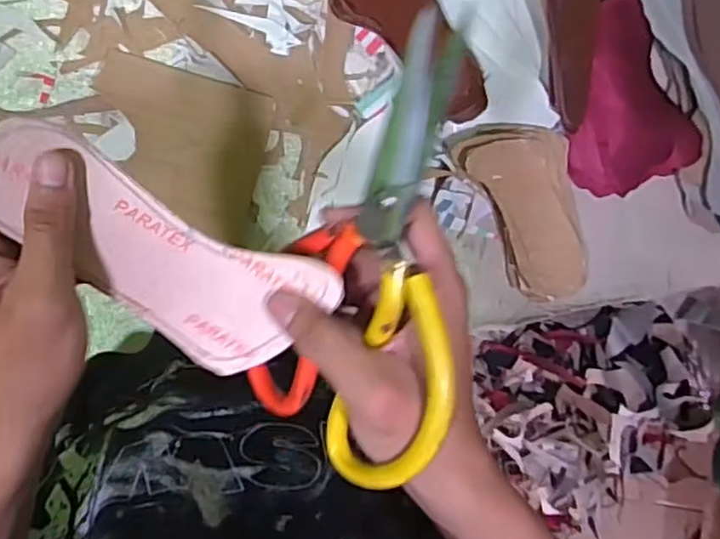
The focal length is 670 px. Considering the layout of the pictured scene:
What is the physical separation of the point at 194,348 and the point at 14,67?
442mm

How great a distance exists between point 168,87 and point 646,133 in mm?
500

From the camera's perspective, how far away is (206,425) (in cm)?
39.8

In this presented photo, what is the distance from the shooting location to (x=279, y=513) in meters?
0.348

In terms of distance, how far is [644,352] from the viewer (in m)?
1.666

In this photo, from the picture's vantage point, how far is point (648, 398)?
1.657 meters

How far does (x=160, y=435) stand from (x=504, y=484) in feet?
0.595

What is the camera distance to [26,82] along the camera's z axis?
59.9 cm

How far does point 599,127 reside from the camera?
72.4cm

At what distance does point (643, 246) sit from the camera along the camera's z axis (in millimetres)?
786

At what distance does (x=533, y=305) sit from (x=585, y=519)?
108.0cm

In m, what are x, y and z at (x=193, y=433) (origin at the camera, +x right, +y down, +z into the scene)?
(-0.096, 0.092, 0.389)

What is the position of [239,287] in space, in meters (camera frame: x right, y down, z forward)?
(-0.056, 0.008, 0.310)

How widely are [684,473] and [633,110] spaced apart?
4.054ft

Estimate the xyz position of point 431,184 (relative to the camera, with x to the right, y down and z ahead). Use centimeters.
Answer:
(7.1, -9.0, 70.5)

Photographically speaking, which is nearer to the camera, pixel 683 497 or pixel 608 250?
pixel 608 250

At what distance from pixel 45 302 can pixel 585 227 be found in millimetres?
629

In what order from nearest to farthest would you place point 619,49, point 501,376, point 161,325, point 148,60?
point 161,325
point 148,60
point 619,49
point 501,376

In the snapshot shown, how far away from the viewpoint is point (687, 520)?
1.692m

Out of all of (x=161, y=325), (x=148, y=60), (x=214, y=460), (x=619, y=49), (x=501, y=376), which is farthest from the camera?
(x=501, y=376)

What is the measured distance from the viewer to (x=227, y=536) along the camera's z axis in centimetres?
32.3

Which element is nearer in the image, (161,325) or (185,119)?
(161,325)

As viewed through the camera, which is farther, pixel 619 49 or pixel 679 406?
pixel 679 406
